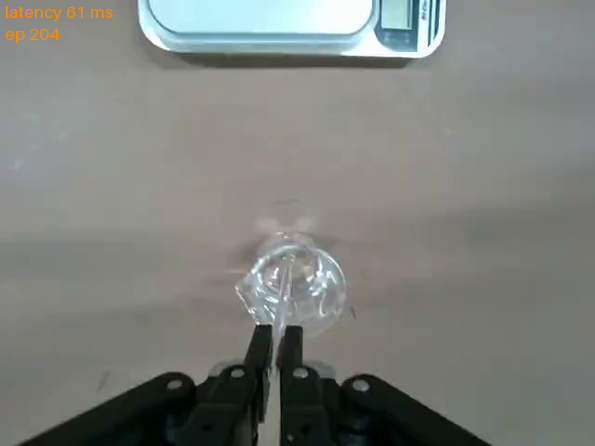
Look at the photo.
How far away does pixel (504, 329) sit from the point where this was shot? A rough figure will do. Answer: 31 centimeters
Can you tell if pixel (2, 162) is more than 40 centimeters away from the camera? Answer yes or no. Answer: No
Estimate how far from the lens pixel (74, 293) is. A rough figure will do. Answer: 27 centimeters
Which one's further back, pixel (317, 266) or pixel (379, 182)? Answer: Pixel (379, 182)
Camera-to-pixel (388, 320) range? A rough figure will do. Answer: 30 centimeters
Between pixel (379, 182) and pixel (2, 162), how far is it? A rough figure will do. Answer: 27 centimeters
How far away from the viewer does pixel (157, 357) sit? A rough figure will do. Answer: 28 centimeters
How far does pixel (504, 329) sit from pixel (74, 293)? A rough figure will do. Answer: 35 centimeters
